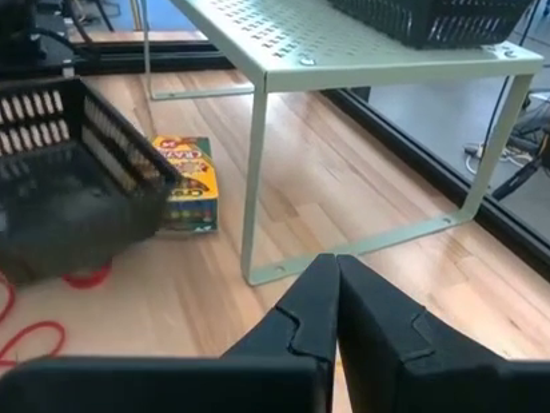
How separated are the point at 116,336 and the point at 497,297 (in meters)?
0.268

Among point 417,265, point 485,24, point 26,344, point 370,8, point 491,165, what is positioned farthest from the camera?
point 491,165

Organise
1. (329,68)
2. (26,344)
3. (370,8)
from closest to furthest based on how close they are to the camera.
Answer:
(329,68), (26,344), (370,8)

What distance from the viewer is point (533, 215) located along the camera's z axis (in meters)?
1.875

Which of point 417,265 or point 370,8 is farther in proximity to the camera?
point 417,265

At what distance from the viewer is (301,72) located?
8.95 inches

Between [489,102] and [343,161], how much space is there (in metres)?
3.017

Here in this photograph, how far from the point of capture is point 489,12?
27.7 cm

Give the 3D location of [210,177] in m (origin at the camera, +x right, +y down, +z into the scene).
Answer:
(-0.053, -0.024, 0.362)

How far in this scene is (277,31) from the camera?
283 mm

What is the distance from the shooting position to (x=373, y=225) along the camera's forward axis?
1.234 ft

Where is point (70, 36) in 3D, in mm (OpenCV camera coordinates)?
(-278, -232, 602)

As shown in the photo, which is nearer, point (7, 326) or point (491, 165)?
point (7, 326)

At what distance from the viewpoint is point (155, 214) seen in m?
0.288

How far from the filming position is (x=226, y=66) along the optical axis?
638mm

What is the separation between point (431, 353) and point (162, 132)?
17.44 inches

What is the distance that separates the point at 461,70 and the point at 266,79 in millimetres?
141

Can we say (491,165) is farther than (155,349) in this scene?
Yes

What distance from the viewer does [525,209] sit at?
190.8 centimetres

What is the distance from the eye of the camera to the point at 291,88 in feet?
0.752

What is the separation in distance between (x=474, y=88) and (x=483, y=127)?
0.751 metres

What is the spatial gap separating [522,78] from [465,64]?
7.7 cm

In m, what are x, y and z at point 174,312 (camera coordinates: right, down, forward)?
(-0.064, 0.067, 0.283)
